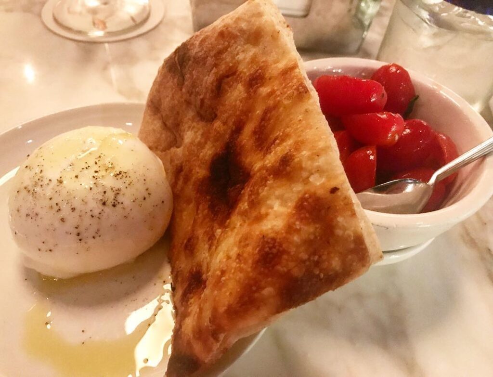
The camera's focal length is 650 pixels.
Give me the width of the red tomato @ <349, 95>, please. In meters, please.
I'd put it at 0.017 meters.
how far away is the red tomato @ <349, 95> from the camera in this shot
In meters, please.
Close to 0.285 meters.
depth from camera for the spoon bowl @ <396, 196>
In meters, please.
0.270 meters.
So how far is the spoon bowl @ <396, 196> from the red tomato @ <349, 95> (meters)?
roughly 0.050 meters
